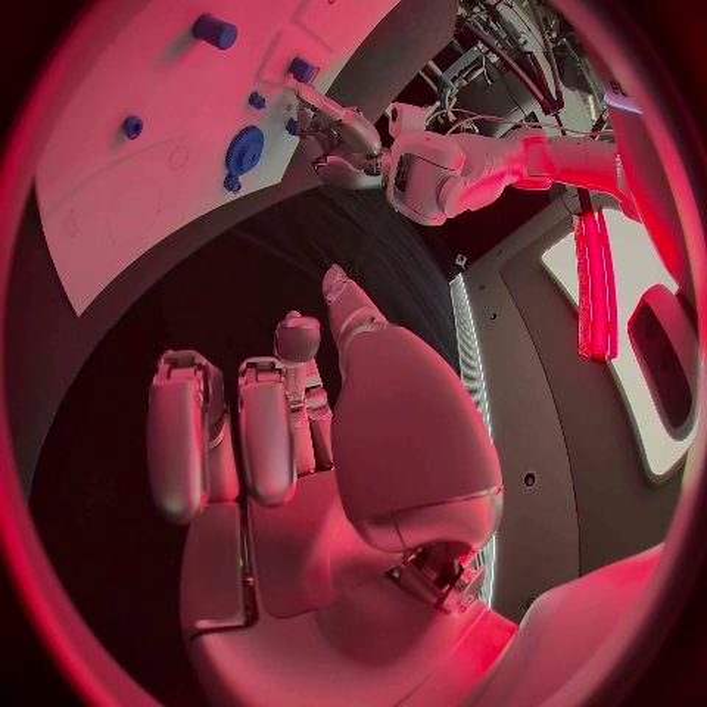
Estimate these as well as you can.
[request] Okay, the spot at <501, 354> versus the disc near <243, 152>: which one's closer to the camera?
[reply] the disc near <243, 152>
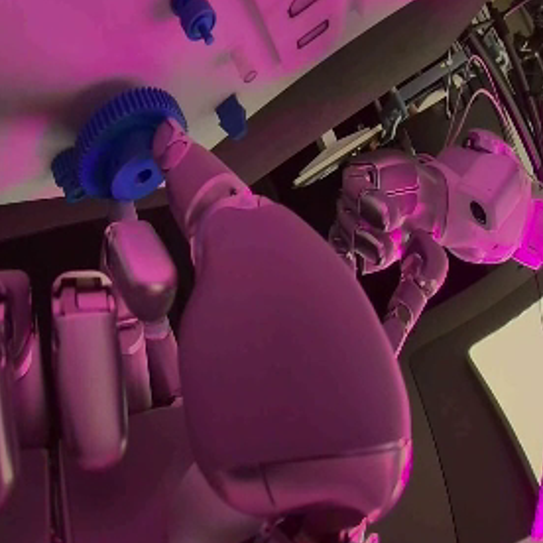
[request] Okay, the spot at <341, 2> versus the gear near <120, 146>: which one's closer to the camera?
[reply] the gear near <120, 146>
